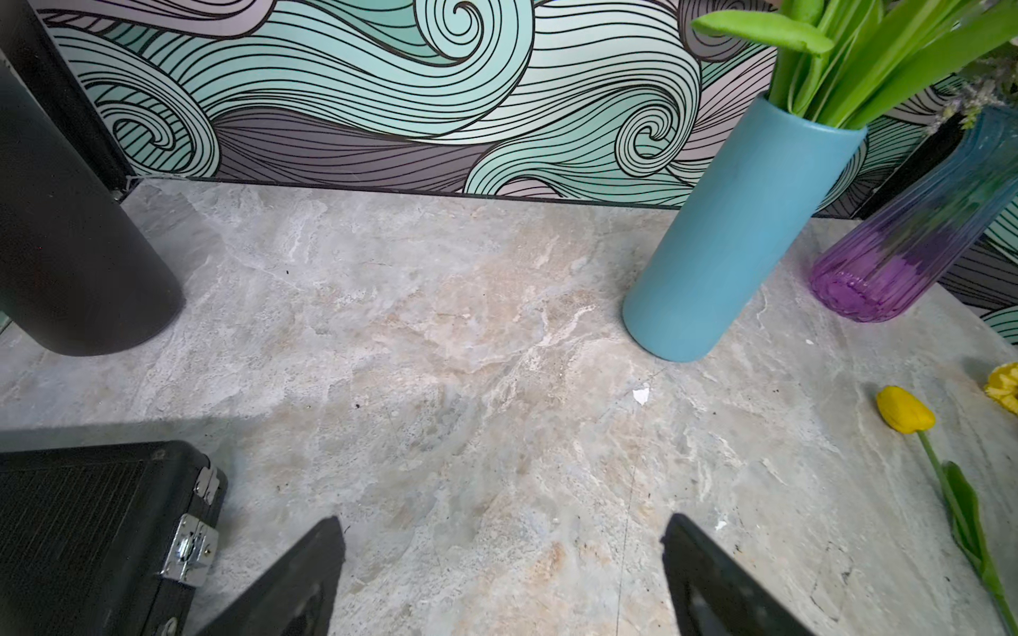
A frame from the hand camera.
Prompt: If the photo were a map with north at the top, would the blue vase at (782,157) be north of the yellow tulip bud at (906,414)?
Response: Yes.

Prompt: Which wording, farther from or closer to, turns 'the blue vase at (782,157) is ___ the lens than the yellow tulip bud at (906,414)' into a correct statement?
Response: Closer to.

